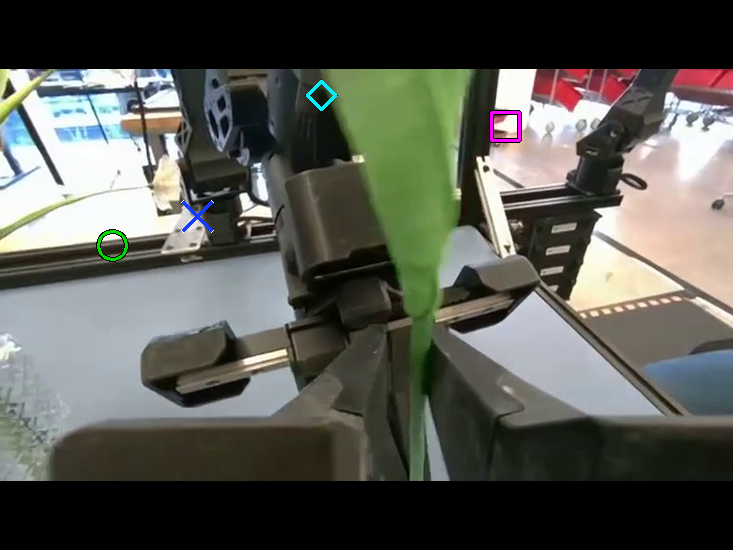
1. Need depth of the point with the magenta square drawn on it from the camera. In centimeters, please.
430.8
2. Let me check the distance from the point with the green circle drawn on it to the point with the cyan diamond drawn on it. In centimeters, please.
49.6
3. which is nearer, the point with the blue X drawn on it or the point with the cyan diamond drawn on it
point with the cyan diamond drawn on it
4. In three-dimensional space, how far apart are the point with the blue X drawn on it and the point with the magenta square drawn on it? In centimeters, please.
448.6
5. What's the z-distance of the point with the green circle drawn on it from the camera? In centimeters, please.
51.8
